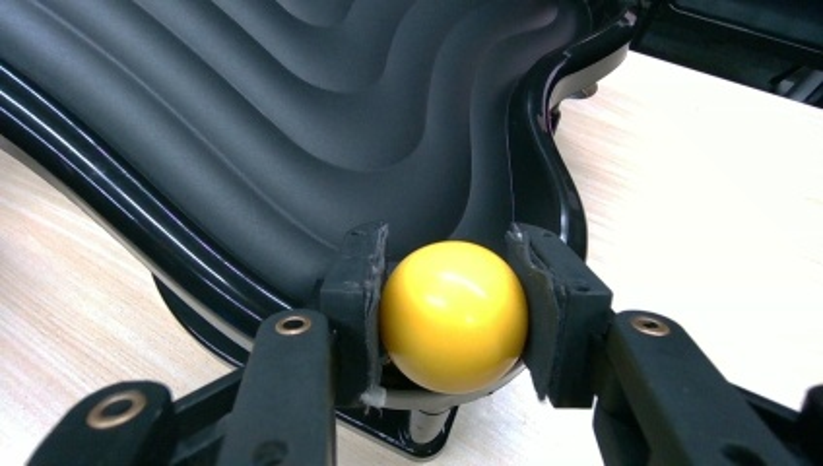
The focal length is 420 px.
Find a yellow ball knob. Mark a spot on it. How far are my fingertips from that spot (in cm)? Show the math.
Where the fingertips would meet: at (443, 265), depth ≈ 11.2 cm
Yellow ball knob: at (453, 315), depth ≈ 8.2 cm
Ahead = object depth - fingertip depth = 8.2 - 11.2 = -3.0 cm
Right of the fingertips ≈ -0.1 cm
Down from the fingertips ≈ 0.8 cm
Distance = sqrt(ahead^2 + right^2 + down^2) = sqrt((-3.0)^2 + (-0.1)^2 + 0.8^2) = 3.1 cm
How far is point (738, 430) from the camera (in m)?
0.05
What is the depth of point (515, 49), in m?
0.19
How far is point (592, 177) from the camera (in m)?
0.30
